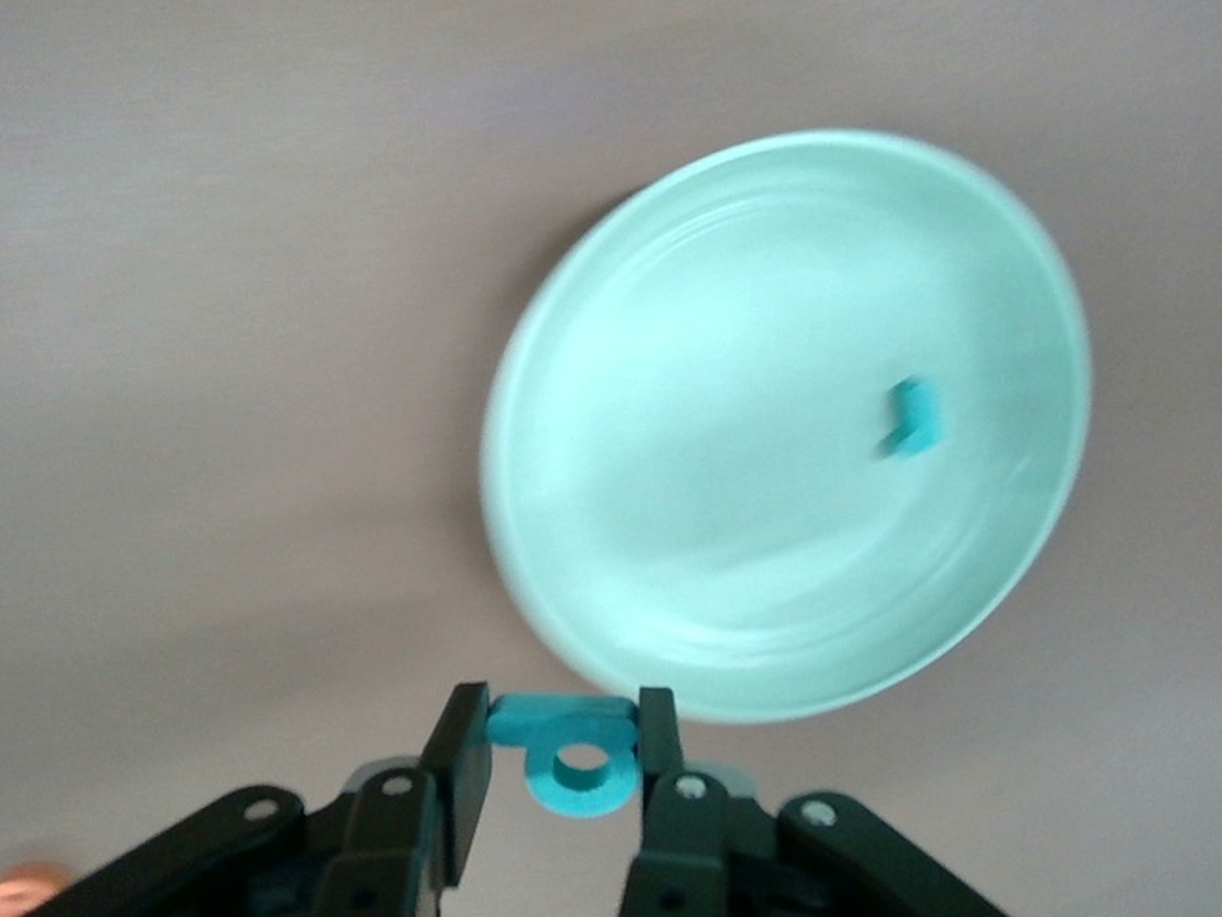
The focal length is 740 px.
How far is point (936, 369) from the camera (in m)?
0.26
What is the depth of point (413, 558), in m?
0.26
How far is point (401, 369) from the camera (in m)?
0.24
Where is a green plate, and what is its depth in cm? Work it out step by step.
Position in the image: (781, 423)
Edges: (518, 605), (1054, 248)
Apparent size = √((1054 − 518)² + (605 − 248)²) = 644 px
True size ≈ 20.2 cm
Distance = focal length × true size ÷ apparent size = 740 × 20.2 ÷ 644 = 23.2 cm
